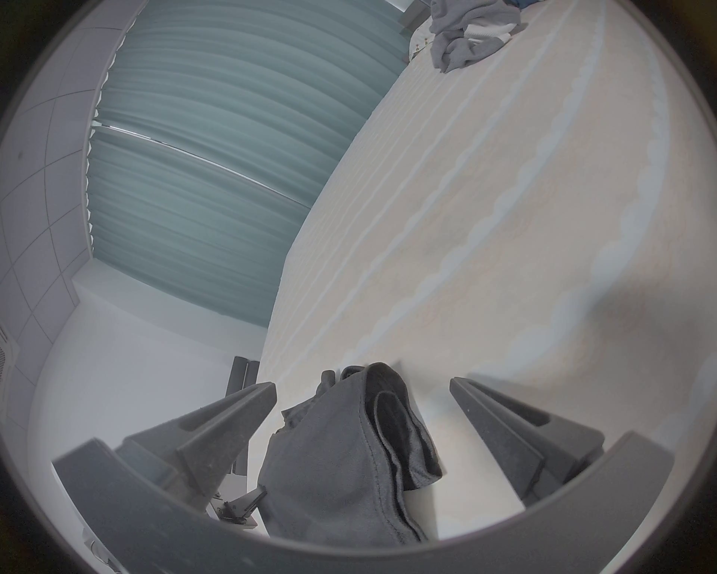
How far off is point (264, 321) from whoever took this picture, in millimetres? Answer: 2239 mm
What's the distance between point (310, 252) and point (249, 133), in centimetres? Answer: 122 cm
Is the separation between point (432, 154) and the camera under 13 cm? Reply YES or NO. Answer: NO
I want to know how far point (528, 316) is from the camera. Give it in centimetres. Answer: 8 cm
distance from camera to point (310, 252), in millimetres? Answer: 586 mm
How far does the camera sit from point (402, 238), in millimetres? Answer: 194 mm
